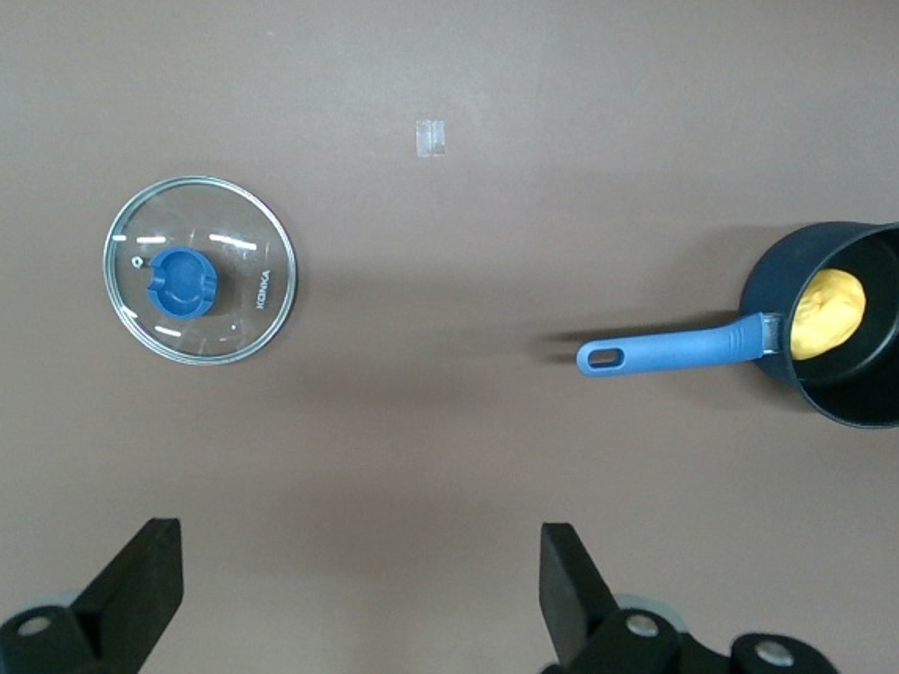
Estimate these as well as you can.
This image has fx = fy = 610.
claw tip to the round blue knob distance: 38 centimetres
